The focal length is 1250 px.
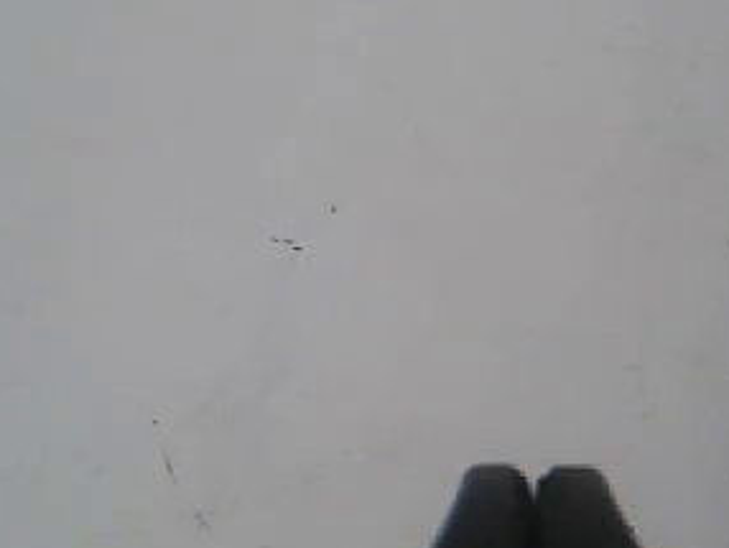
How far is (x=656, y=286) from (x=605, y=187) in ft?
0.123

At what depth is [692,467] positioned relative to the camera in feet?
0.860

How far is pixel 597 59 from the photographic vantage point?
0.363m

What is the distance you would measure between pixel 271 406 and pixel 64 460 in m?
0.045

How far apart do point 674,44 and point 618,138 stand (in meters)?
0.047

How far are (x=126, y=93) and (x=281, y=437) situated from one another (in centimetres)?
13.7

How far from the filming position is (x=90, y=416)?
29.2 cm

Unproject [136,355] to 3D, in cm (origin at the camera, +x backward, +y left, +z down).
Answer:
(-30.3, 5.3, 1.9)

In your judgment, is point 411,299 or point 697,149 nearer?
point 411,299

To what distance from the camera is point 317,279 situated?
1.027 ft

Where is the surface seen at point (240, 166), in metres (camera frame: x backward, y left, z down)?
(-0.346, 0.033, -0.029)

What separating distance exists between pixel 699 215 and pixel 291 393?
0.370 ft

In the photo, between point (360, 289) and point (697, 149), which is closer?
point (360, 289)

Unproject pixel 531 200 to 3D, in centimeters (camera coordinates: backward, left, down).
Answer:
(-32.5, -4.4, -1.9)

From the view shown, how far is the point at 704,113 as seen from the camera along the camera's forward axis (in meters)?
0.342

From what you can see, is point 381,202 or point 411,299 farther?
point 381,202

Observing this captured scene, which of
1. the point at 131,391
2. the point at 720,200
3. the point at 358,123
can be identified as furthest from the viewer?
the point at 358,123

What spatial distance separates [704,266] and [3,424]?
6.56 inches

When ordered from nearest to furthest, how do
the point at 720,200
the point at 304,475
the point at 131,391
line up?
1. the point at 304,475
2. the point at 131,391
3. the point at 720,200

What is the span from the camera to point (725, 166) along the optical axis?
326 mm

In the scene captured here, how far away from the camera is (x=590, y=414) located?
275 mm

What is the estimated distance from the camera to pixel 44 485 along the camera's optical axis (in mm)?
281

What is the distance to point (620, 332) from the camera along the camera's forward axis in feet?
0.953
